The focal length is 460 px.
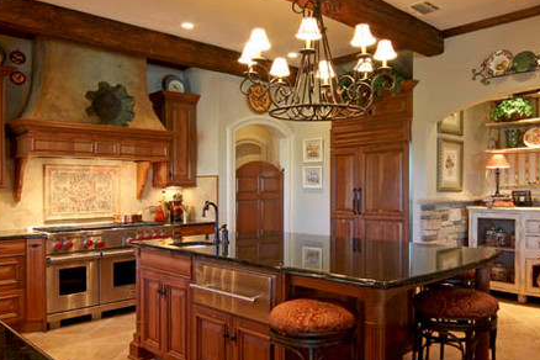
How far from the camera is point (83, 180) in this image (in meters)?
5.51

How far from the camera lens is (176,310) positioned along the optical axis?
10.5 feet

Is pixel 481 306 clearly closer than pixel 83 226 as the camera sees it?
Yes

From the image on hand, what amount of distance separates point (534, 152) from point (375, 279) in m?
4.55

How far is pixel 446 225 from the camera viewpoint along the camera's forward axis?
531 cm

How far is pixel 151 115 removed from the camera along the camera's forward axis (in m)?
5.59

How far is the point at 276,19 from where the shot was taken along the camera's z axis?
184 inches

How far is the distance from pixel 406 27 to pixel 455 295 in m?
2.89

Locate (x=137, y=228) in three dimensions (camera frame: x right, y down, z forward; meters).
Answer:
(-1.41, 0.53, 5.13)

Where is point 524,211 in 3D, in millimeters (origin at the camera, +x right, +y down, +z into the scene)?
(2868, 354, 4907)

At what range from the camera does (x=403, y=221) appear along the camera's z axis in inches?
207

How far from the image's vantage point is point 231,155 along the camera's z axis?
20.3ft

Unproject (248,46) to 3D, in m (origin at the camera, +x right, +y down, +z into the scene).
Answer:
(-0.13, -0.87, 3.05)

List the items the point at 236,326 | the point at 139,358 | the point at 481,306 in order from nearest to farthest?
the point at 481,306, the point at 236,326, the point at 139,358

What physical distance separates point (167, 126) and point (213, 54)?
1.06m

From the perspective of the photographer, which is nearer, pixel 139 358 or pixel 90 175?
pixel 139 358

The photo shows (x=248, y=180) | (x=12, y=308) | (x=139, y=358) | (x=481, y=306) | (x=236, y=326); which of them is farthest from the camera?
(x=248, y=180)

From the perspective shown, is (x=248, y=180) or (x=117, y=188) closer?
(x=117, y=188)

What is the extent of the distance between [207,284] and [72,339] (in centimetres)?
204

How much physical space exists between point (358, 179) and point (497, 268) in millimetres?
2003

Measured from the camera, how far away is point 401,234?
528cm

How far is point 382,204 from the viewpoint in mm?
5533

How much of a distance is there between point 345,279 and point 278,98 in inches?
201
